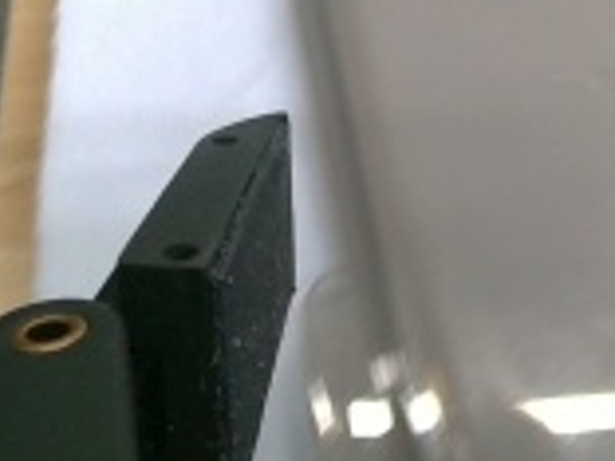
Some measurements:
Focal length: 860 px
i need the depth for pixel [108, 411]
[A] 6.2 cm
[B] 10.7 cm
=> [A] 6.2 cm
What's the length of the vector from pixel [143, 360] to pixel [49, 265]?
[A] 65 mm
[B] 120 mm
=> [A] 65 mm
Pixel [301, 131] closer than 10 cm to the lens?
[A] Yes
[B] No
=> [B] No
